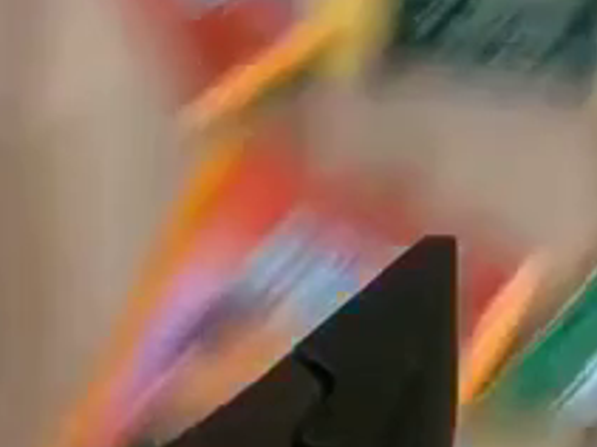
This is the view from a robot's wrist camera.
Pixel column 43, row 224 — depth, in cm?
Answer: About 16.9 cm
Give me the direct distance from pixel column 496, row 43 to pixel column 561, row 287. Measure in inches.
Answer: About 1.9 in
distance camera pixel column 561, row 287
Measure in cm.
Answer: About 17.2 cm
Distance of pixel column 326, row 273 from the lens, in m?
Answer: About 0.167 m
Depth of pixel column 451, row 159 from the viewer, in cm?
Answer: About 16.8 cm
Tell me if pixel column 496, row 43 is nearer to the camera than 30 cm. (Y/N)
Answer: Y
